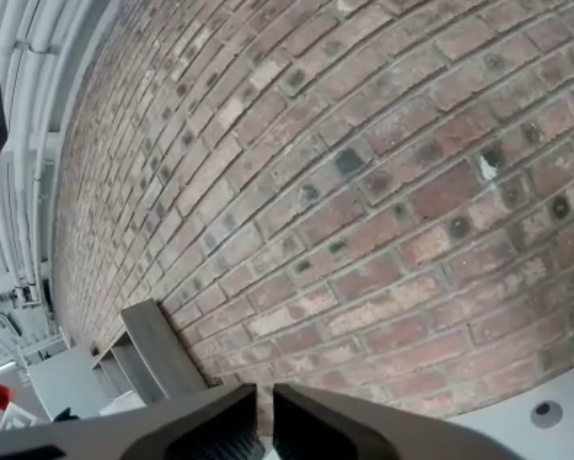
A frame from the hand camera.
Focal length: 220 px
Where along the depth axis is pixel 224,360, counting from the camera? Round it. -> 53 centimetres
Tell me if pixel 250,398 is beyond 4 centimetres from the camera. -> yes
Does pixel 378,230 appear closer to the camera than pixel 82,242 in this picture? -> yes
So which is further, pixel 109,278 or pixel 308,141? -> pixel 109,278
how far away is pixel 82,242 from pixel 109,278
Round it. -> 38 centimetres
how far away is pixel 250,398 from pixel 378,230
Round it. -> 33 centimetres
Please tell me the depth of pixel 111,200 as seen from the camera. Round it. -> 71 centimetres
